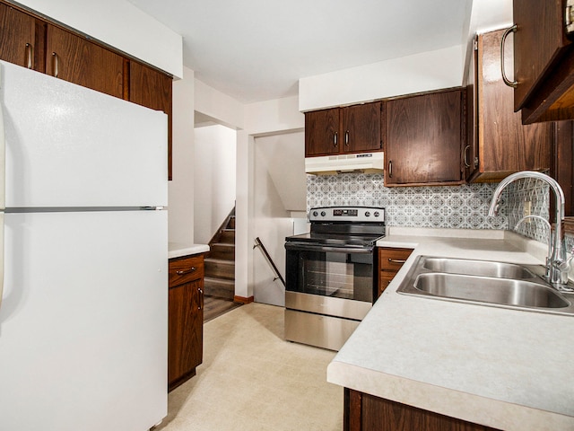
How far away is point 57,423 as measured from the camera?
1181 mm

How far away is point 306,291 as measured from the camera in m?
2.78

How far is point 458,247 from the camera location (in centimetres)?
219

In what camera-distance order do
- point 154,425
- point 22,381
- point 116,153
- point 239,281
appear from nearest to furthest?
1. point 22,381
2. point 116,153
3. point 154,425
4. point 239,281

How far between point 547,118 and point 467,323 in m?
0.53

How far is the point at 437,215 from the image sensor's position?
2965 mm

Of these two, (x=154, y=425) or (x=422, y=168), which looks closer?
(x=154, y=425)

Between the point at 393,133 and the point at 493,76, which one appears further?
the point at 393,133

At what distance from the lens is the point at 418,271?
143cm

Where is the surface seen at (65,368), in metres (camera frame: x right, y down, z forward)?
(-0.83, 0.57, 1.20)

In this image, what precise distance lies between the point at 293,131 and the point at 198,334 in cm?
249

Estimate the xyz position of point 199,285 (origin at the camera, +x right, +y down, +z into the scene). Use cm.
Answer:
(-60, 48, 222)

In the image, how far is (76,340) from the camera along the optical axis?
124cm

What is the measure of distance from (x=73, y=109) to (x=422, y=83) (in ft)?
8.31

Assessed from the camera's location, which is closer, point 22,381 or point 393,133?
point 22,381

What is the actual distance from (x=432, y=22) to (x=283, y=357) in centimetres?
272

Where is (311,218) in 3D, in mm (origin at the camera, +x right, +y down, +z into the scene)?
(261, 33, 3408)

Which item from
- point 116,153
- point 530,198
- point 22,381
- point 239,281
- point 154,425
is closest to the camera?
point 22,381

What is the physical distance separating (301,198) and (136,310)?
283cm

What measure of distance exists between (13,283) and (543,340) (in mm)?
1505

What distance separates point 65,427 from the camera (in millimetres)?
1204

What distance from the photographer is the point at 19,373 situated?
3.53 ft

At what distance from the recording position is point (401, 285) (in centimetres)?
116
